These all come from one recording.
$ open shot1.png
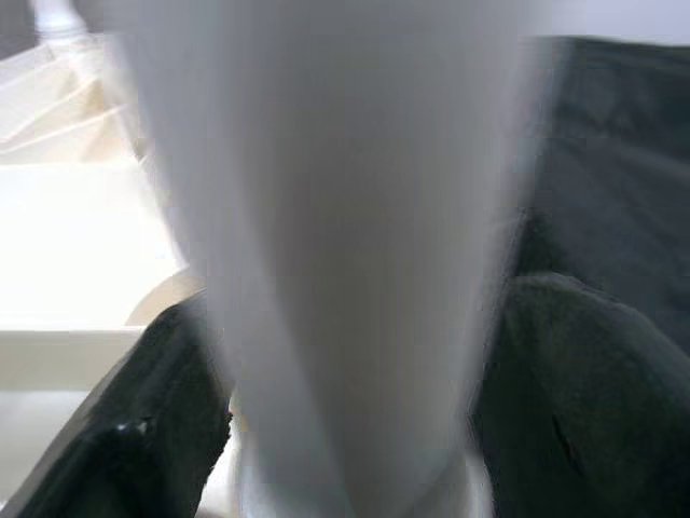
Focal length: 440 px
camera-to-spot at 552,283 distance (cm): 8
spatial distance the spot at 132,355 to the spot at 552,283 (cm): 7
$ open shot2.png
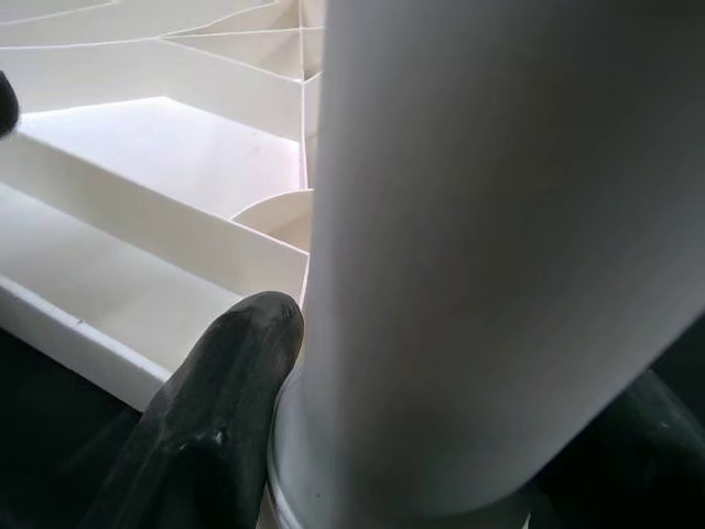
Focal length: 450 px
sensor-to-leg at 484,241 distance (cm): 5
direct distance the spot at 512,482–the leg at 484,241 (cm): 4
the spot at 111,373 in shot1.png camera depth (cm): 7
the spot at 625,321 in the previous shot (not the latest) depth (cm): 7
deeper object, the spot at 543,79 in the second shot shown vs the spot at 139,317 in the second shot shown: spot at 139,317 in the second shot shown
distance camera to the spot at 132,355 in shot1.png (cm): 7
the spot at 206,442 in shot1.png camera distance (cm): 7
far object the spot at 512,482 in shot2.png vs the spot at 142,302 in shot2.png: spot at 142,302 in shot2.png
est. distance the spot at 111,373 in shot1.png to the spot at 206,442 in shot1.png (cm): 2
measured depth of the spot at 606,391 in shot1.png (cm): 7
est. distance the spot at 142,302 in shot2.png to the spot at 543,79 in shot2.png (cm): 15
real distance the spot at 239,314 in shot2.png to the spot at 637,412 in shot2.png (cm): 6
